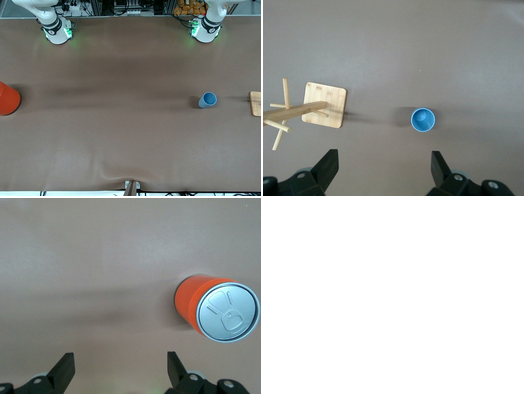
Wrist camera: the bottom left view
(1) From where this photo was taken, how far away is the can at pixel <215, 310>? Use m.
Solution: The depth is 0.412 m.
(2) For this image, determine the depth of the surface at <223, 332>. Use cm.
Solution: The depth is 42.2 cm.
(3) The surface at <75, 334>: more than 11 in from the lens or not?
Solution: Yep.
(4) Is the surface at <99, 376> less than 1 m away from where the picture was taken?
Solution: Yep.
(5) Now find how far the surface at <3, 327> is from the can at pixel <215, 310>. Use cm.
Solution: About 80.6 cm.
